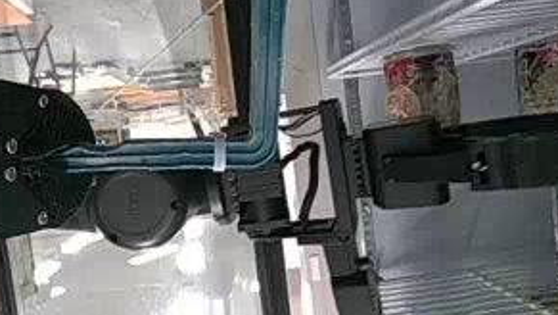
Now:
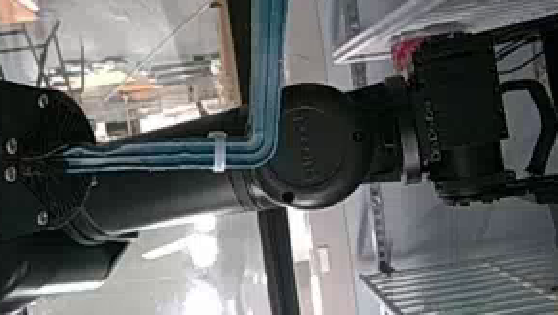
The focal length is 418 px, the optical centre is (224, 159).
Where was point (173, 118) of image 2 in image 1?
[164, 127]
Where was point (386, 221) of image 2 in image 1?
[375, 232]
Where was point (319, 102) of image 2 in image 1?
moved
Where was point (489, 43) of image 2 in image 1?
moved
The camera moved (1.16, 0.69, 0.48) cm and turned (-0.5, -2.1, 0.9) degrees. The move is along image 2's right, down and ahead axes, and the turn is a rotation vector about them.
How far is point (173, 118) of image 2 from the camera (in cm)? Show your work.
Match in image 1: (164, 127)
Lens distortion: small
Corrected for the turn = (164, 127) rotated by (0.5, 2.1, -0.9) degrees = (179, 124)
Disparity in x = 179 - 173 = 6 px, too small to triangulate
Estimated depth ≈ 68.2 cm
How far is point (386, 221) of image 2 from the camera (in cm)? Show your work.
Match in image 1: (375, 232)
Lens distortion: small
Corrected for the turn = (375, 232) rotated by (0.5, 2.1, -0.9) degrees = (393, 227)
Disparity in x = 393 - 386 = 7 px, too small to triangulate
Estimated depth ≈ 55.1 cm
